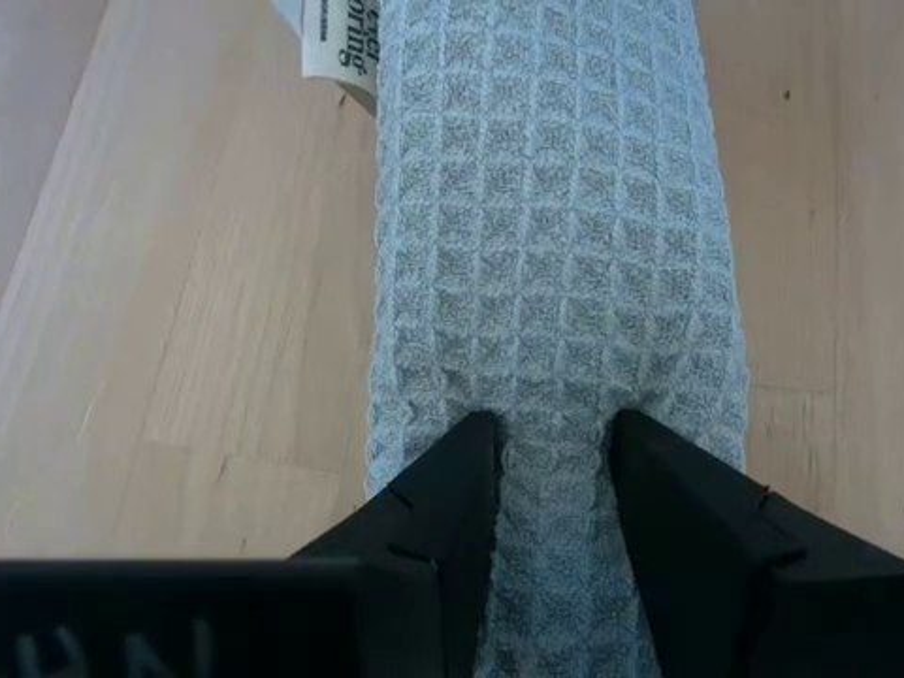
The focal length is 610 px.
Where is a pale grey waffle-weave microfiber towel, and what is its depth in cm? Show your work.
Pixel: (558, 319)
Endpoints: (375, 338), (742, 338)
Span in the image = 742 - 375 = 367 px
Real span: about 6.4 cm
Distance = focal length * real span / span in the image = 610 * 6.4 / 367 = 10.6 cm
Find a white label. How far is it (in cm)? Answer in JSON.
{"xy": [341, 48], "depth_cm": 12.1}
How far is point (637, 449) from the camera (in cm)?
9.1
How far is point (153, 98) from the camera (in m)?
0.15
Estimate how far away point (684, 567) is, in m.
0.07
